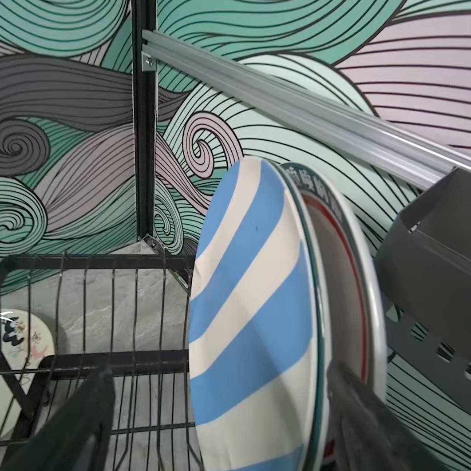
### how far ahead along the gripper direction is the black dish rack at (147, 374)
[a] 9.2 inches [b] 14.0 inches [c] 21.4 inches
a

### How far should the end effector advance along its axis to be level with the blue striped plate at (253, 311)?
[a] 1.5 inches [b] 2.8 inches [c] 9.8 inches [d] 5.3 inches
b

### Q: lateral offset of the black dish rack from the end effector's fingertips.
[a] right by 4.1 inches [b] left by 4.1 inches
b

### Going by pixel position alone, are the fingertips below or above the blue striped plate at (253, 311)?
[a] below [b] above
a

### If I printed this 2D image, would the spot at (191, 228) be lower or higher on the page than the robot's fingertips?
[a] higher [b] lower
a

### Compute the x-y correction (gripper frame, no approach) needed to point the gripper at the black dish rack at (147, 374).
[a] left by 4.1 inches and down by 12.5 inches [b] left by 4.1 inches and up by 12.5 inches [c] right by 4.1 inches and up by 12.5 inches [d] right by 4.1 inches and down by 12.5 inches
a

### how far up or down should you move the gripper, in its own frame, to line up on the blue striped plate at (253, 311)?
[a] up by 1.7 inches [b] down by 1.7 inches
b

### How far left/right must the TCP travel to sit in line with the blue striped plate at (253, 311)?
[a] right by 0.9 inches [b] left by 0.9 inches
a

